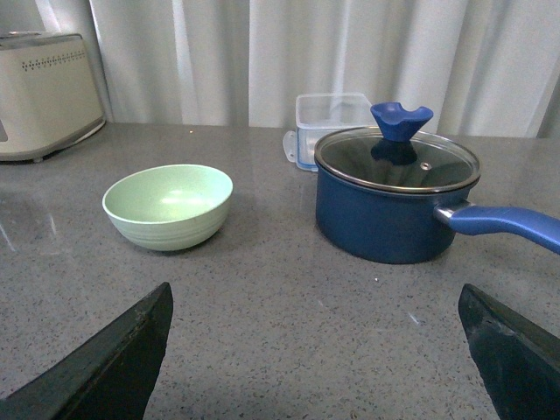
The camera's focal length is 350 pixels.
**Is the arm lined up on the blue knob at (399, 124), give or take 5 cm?**
no

**my fingertips and the green bowl at (170, 207): how far apart? Tell me briefly.**
About 35.3 cm.

**How far must I translate sideways so my jaws align with the pot at (376, 214)? Tell me briefly.**
8.0 cm to the right.

